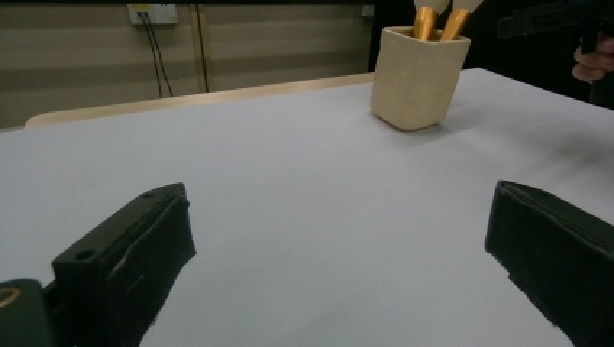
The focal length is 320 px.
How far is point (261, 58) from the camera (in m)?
1.576
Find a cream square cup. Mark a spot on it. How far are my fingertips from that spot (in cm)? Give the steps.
Where the fingertips would meet: pixel (334, 194), depth ≈ 11.4 cm
Cream square cup: pixel (419, 65), depth ≈ 34.2 cm
Ahead = object depth - fingertip depth = 34.2 - 11.4 = 22.8 cm
Right of the fingertips ≈ 11.2 cm
Down from the fingertips ≈ -12.6 cm
Straight-line distance = √(ahead² + right² + down²) = √(22.8² + 11.2² + (-12.6)²) = 28.4 cm
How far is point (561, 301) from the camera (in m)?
0.070
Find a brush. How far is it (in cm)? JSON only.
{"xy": [423, 31], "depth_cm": 38.0}
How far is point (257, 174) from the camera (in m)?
0.298
